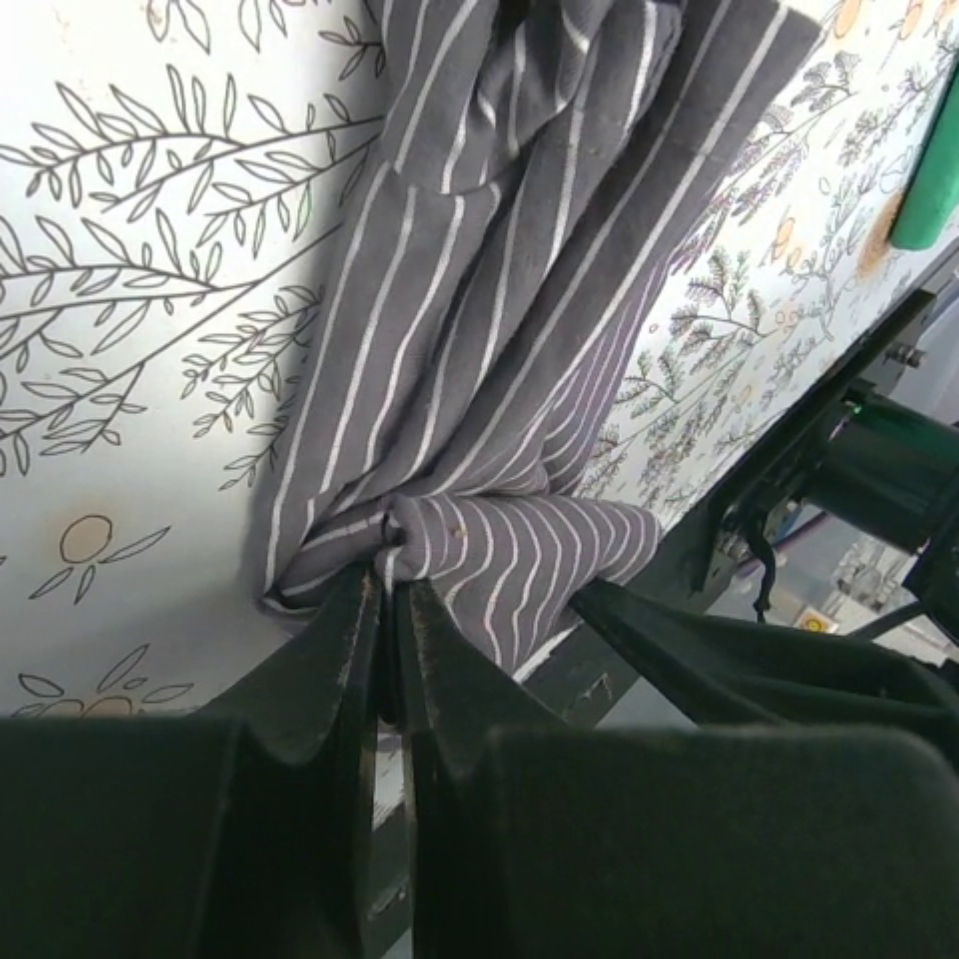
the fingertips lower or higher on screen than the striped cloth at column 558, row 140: lower
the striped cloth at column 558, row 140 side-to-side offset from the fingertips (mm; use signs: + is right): 23
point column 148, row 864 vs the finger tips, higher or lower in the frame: lower
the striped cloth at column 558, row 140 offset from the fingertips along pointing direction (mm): 21
